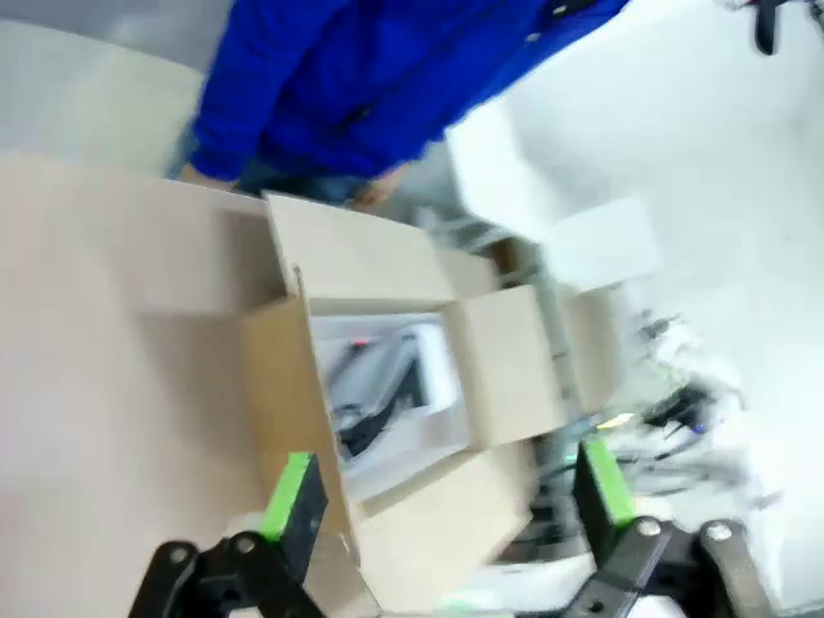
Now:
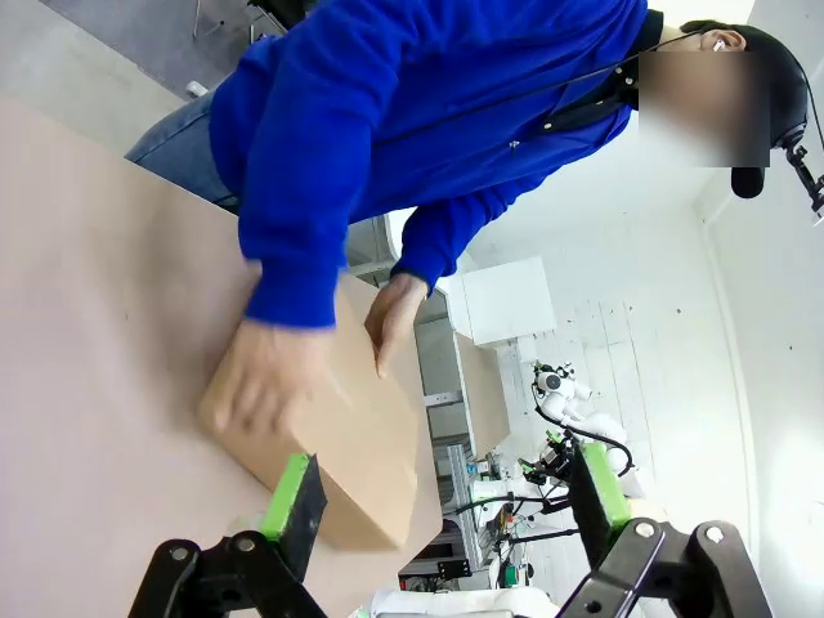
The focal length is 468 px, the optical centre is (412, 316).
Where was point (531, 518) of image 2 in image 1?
[650, 466]
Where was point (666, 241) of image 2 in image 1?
[763, 166]
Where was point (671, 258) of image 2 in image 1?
[770, 184]
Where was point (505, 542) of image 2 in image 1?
hidden
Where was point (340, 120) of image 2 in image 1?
moved
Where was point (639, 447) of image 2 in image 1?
[755, 387]
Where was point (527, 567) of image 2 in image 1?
hidden
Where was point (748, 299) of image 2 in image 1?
out of view
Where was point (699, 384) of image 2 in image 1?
[811, 317]
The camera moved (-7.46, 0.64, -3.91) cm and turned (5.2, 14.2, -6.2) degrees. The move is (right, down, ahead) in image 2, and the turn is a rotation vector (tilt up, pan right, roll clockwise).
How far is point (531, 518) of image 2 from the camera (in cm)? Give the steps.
Match in image 1: (650, 466)
Lens distortion: too large to triangulate
Depth by eye ~ 263.3 cm
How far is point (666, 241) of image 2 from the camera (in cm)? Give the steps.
Match in image 1: (763, 166)
Lens distortion: too large to triangulate
Depth by eye ~ 314.5 cm
